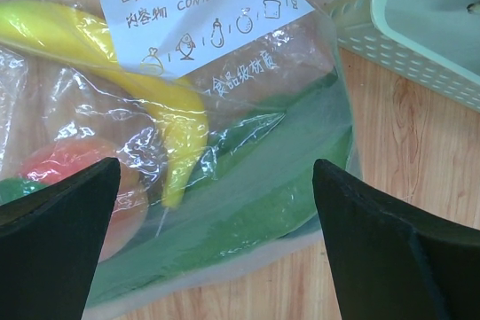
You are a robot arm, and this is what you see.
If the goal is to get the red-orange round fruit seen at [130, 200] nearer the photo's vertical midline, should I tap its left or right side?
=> Left.
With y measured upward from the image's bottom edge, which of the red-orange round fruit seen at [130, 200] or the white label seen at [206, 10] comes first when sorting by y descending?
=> The white label.
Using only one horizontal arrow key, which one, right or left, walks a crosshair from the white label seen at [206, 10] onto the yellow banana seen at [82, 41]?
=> Left.
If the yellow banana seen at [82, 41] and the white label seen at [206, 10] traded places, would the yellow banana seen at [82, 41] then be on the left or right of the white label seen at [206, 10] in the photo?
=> Right.
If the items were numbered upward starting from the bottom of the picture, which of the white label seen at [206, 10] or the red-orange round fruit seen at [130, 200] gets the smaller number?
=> The red-orange round fruit.
